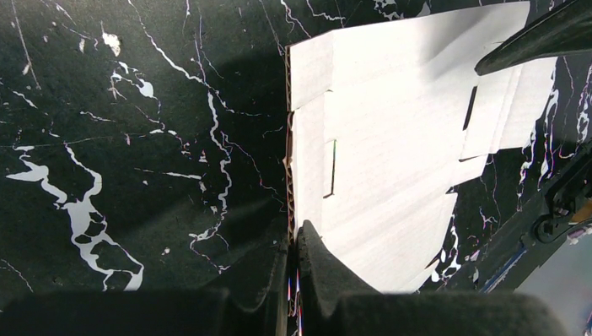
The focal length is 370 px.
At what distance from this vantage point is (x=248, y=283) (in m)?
0.079

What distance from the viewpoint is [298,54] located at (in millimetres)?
120

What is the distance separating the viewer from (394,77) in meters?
0.176

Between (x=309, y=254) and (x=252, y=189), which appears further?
(x=252, y=189)

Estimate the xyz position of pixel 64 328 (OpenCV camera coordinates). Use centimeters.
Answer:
(-2.0, 1.4, 3.1)

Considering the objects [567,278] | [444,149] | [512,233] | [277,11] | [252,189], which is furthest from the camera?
[567,278]

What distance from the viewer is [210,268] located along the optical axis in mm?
205

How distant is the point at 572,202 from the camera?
0.431 meters

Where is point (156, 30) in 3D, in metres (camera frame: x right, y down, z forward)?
(-0.059, -0.058, 0.157)

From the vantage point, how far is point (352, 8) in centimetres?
20.5

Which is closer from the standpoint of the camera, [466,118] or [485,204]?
[466,118]

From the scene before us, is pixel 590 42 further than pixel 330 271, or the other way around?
pixel 590 42

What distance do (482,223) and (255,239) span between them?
0.248 meters

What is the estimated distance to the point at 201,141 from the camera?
18.1 centimetres

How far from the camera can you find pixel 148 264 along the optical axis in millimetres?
185

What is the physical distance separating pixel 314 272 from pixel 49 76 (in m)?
0.129

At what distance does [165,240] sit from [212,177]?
0.040 m

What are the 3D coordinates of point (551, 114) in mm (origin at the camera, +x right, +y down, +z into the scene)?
(255, -53, 360)

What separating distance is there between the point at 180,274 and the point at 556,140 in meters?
0.397

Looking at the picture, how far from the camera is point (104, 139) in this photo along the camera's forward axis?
0.518 feet

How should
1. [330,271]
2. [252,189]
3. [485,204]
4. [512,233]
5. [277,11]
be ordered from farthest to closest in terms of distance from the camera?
[512,233] > [485,204] > [252,189] > [277,11] > [330,271]

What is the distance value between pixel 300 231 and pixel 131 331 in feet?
0.302

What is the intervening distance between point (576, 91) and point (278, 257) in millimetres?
418
